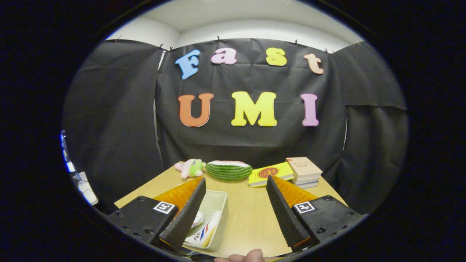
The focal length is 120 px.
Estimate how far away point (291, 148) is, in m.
0.898
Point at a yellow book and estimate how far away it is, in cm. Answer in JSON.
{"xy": [280, 170], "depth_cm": 64.1}
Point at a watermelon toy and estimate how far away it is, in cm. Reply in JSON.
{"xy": [225, 170], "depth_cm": 65.1}
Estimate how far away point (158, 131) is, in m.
1.009
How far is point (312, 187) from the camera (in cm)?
52.1
